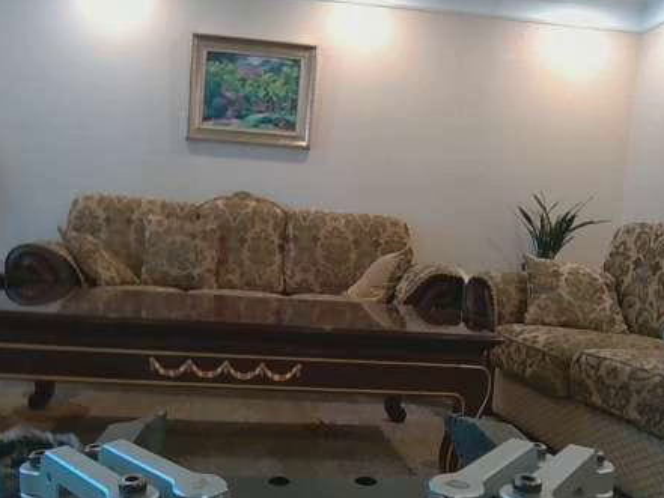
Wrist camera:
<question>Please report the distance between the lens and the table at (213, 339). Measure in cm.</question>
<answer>174.1 cm</answer>
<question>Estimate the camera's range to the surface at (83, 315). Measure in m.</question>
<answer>1.648 m</answer>
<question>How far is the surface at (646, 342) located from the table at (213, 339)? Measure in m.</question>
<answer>1.701 m</answer>
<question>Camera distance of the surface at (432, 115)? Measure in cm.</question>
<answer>404.7 cm</answer>
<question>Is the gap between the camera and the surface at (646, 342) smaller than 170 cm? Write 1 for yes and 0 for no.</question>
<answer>0</answer>
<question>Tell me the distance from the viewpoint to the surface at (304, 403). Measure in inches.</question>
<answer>108.2 in</answer>
